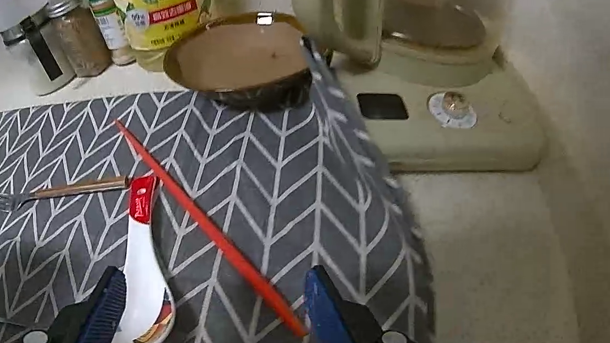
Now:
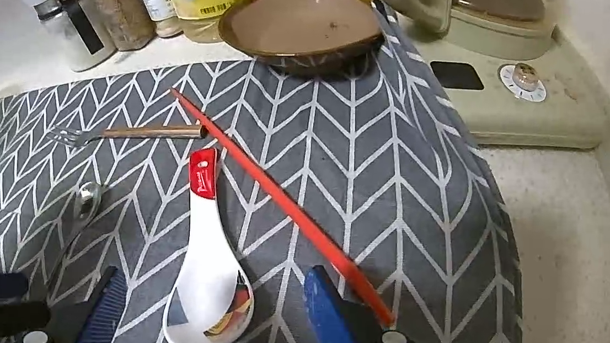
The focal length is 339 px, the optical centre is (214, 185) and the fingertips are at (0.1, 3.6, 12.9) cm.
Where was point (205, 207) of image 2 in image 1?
[140, 232]
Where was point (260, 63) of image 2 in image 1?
[201, 95]
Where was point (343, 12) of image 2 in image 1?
[286, 42]
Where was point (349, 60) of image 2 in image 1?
[284, 91]
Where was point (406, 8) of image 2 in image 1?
[333, 44]
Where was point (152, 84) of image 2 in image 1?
[104, 112]
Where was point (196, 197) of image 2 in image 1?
[133, 221]
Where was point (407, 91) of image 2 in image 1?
[329, 124]
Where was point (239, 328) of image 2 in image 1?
[159, 338]
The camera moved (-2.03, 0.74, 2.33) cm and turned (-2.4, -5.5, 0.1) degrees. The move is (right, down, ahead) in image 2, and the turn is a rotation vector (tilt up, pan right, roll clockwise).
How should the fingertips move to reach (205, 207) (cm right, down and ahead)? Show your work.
Same point in image 1: (140, 232)
Lens distortion: small
Corrected for the turn = (140, 232) rotated by (2.4, 5.5, -0.1) degrees = (174, 217)
Shift in x = 174 - 205 = -31 px
Pixels from centre = 174 - 214 = -40 px
Depth = (focal length × move right - pixels from centre × move ahead) / shift = (339 × (-2.03) - (-40) × 2.33) / (-31) = (-688.17 - (-93.2)) / (-31) = -594.97 / (-31) = 19.2 cm
Right of the camera = (x - centre x) × depth / focal length = (205 - 214) × 19.2 / 339 = -0.5 cm
Down from the camera = (y - centre y) × depth / focal length = (207 - 185) × 19.2 / 339 = 1.2 cm
From the fingertips = (right, down, depth) - fingertips = (-0.5, 1.2, 19.2) - (0.1, 3.6, 12.9) = (-0.6, -2.4, 6.3) cm
Would the fingertips close on that exact spot? no
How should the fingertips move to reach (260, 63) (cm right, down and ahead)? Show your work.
Same point in image 1: (201, 95)
Lens distortion: small
Corrected for the turn = (201, 95) rotated by (2.4, 5.5, -0.1) degrees = (233, 80)
Shift in x = 233 - 260 = -27 px
Pixels from centre = 233 - 214 = 19 px
Depth = (focal length × move right - pixels from centre × move ahead) / shift = (339 × (-2.03) - 19 × 2.33) / (-27) = (-688.17 - 44.27) / (-27) = -732.44 / (-27) = 27.1 cm
Right of the camera ≈ 3.9 cm
Down from the camera ≈ -10.4 cm
From the fingertips = (right, down, depth) - fingertips = (3.9, -10.4, 27.1) - (0.1, 3.6, 12.9) = (3.8, -14.0, 14.2) cm
Would the fingertips close on that exact spot? no
